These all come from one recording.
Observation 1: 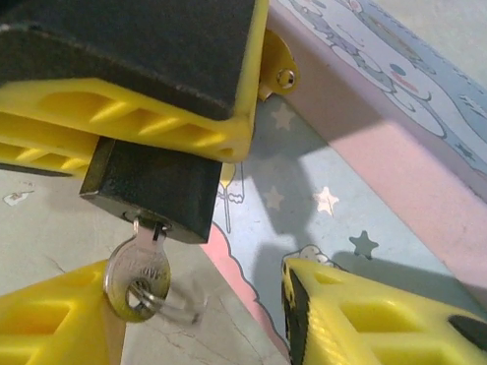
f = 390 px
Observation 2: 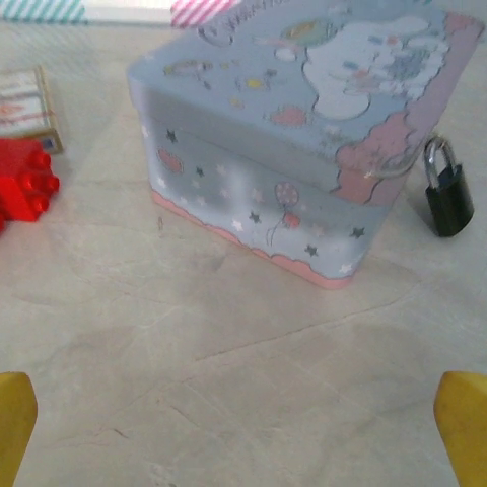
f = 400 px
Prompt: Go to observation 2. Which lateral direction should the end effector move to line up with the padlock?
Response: right

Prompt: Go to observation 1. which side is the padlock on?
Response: left

